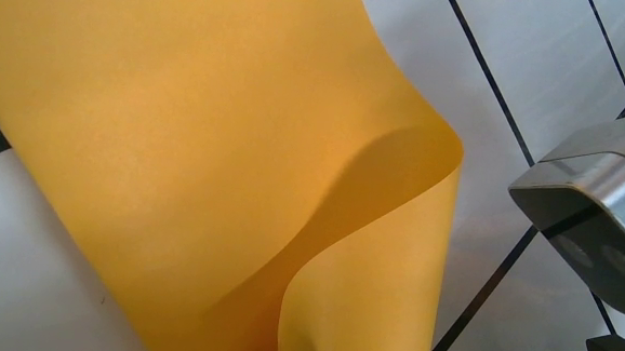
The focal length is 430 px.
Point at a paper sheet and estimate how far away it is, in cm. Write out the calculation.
Pixel: (211, 116)
Edges: (36, 180), (455, 180)
Apparent size = 455 - 36 = 419 px
Actual size ≈ 9.6 cm
Depth = focal length × actual size / apparent size = 430 × 9.6 / 419 = 9.9 cm
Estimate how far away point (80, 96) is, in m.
0.080
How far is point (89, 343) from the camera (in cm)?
7.8
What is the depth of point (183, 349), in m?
0.084
